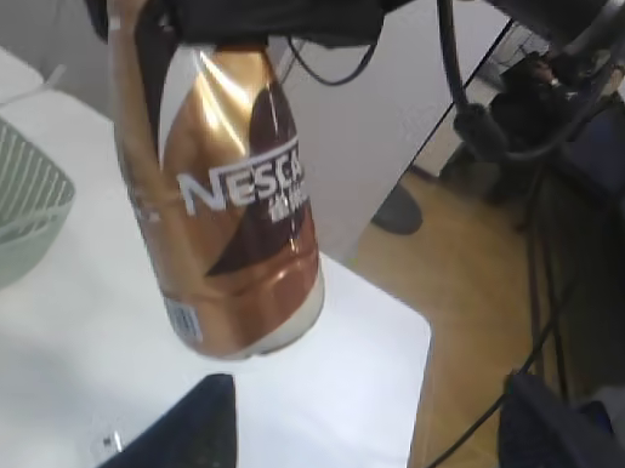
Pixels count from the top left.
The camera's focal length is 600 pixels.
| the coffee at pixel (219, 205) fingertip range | 9.8 centimeters |
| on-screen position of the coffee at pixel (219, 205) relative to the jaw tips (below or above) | above |
